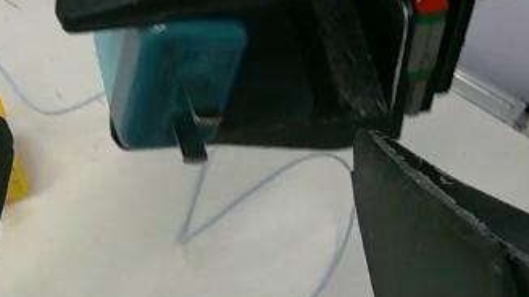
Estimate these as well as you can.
To drag the blue plug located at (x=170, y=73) toward the centre of the photo, which way should it be pulled, right or left? right
Would it be wrong to say the blue plug is in the right half of the picture? yes
